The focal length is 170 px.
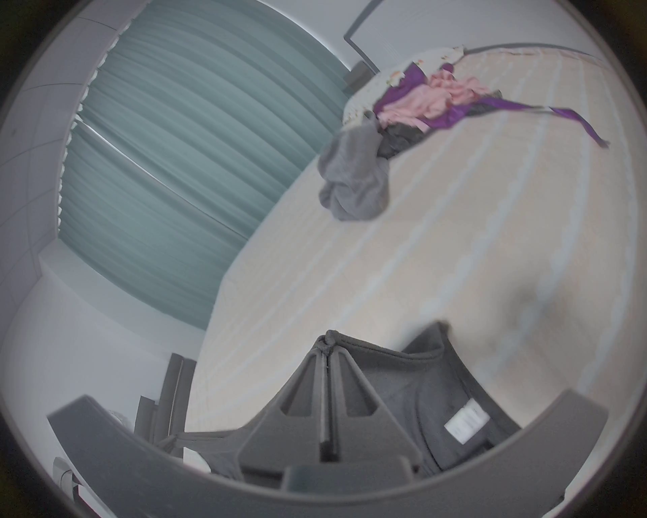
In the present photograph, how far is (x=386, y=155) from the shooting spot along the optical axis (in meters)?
0.34

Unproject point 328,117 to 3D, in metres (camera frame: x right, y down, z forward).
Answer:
(0.045, -1.185, 1.216)

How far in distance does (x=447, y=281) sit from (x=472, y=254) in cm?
3.9

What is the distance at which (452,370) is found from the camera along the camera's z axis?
0.362ft

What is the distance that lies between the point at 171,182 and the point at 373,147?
173.1 centimetres

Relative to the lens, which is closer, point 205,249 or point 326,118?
point 326,118

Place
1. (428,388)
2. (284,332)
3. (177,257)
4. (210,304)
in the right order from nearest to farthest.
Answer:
(428,388) < (284,332) < (177,257) < (210,304)

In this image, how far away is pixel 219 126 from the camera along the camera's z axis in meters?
1.04

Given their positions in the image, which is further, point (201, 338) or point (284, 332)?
point (201, 338)

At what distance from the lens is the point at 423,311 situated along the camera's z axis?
6.31 inches

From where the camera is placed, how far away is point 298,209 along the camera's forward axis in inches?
26.54

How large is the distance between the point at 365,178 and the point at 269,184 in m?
1.32

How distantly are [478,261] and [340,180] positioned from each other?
0.24m

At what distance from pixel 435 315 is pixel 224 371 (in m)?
0.61

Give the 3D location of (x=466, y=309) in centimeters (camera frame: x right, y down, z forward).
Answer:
(13.2, 4.5, 13.0)

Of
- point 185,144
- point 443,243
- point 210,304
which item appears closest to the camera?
point 443,243

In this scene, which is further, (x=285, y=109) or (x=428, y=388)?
(x=285, y=109)

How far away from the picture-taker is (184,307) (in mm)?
1875

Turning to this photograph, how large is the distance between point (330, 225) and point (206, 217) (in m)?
1.52

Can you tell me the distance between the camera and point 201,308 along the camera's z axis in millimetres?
1950

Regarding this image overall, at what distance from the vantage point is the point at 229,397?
35.9cm

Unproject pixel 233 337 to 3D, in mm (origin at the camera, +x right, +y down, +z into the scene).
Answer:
(-313, 270, 536)

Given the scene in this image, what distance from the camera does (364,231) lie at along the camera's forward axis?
0.966 feet
